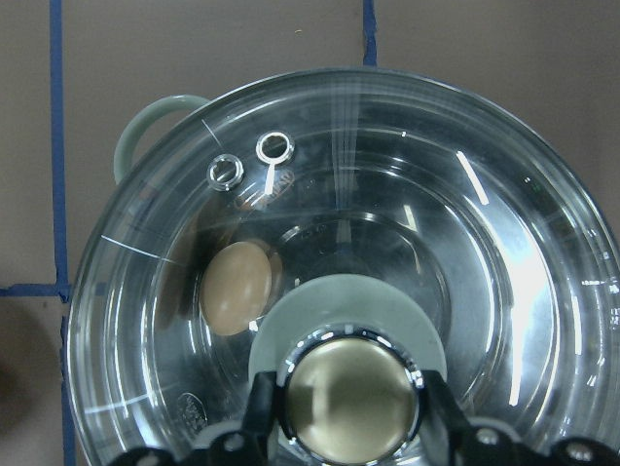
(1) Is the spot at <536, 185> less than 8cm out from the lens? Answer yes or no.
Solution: No.
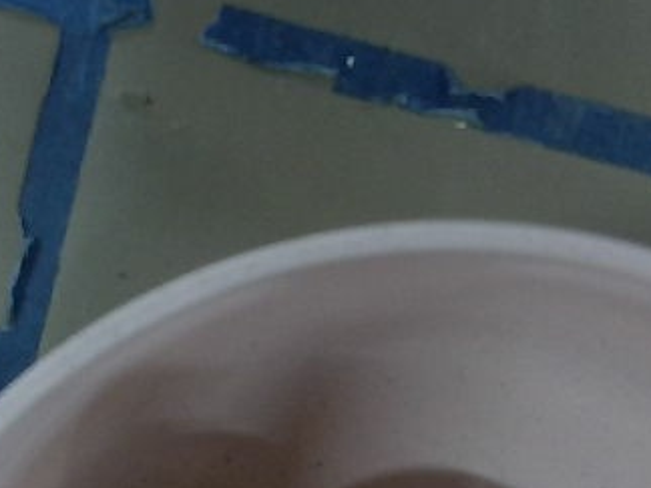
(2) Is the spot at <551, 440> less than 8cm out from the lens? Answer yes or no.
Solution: No.
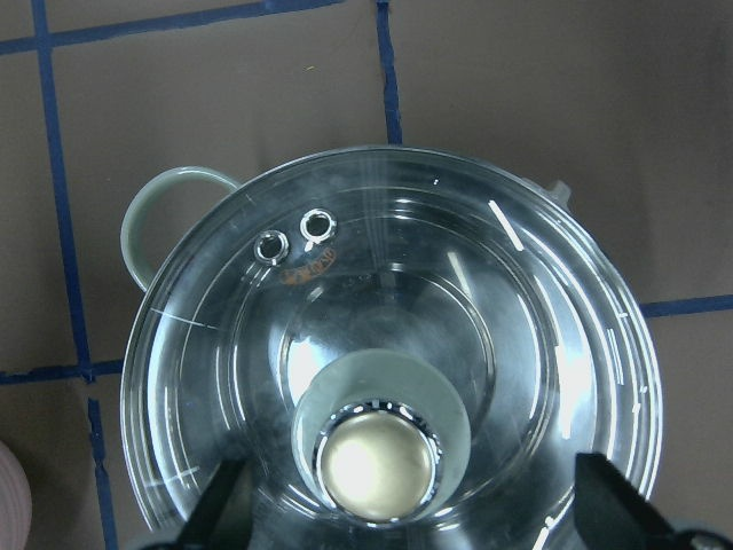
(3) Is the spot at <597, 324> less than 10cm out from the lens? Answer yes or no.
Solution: No.
